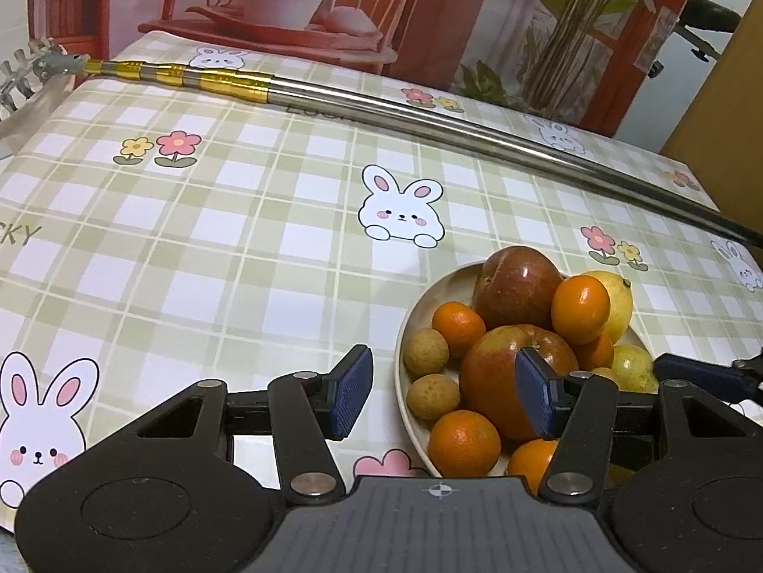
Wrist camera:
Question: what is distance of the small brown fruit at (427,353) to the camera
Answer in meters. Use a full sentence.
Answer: The z-distance from the camera to the small brown fruit at (427,353) is 0.227 m.

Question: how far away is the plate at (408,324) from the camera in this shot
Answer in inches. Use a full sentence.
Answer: The estimated depth of the plate at (408,324) from the camera is 9.5 in.

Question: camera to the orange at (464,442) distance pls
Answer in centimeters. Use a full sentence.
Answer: Measured from the camera, the orange at (464,442) is 19.4 cm away.

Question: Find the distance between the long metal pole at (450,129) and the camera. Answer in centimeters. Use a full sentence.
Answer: Relative to the camera, the long metal pole at (450,129) sits at a depth of 43.2 cm.

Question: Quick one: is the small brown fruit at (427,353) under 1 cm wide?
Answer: No

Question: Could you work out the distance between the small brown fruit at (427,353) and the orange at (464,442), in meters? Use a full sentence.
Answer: The vector from the small brown fruit at (427,353) to the orange at (464,442) has a length of 0.053 m.

